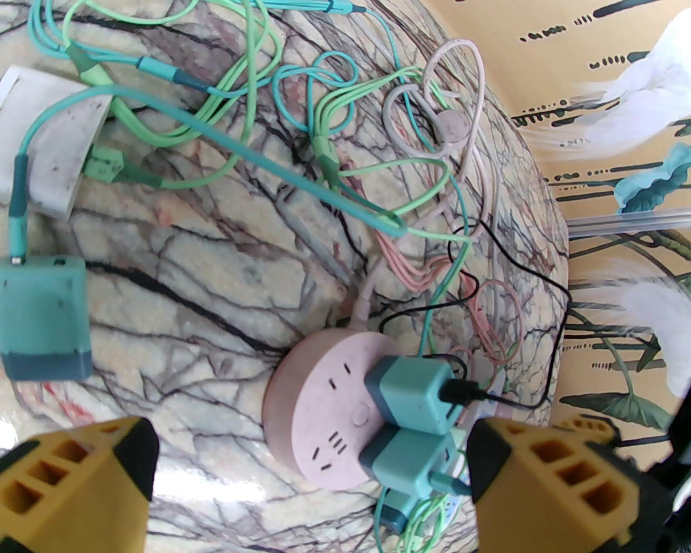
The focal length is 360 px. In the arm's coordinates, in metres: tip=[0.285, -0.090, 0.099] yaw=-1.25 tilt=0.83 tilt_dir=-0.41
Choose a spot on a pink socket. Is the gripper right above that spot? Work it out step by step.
Pink socket: pixel (318, 415)
Where the gripper would land: (186, 375)
Gap right in the image ≈ 0.060 m
Gap up in the image ≈ -0.022 m
Image right, in the arm's axes = (cos(yaw), sin(yaw)) = (cos(-1.25), sin(-1.25)) = (0.315, -0.949)
Image up, in the arm's axes = (-sin(yaw), cos(yaw)) = (0.949, 0.315)
Move = gap right × image right + gap up × image up = 0.060 × (0.315, -0.949) + (-0.022) × (0.949, 0.315) = (-0.002, -0.064) m
New position = tip + move = (0.285, -0.090) + (-0.002, -0.064) = (0.283, -0.154) m
Distance to move = √((-0.002)² + (-0.064)²) = 0.064 m
Lined up (within 0.02 m)? 0.064 ≥ 0.02, so no
